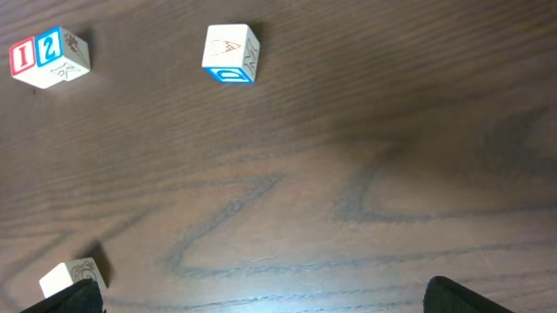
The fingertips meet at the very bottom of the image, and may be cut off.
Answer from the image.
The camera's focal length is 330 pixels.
Measured along the approach axis, the fingertips are short of the white block near column 231, row 55 by 167 millimetres.
Laterally, the white block near column 231, row 55 lies away from the gripper tips by 19 millimetres to the left.
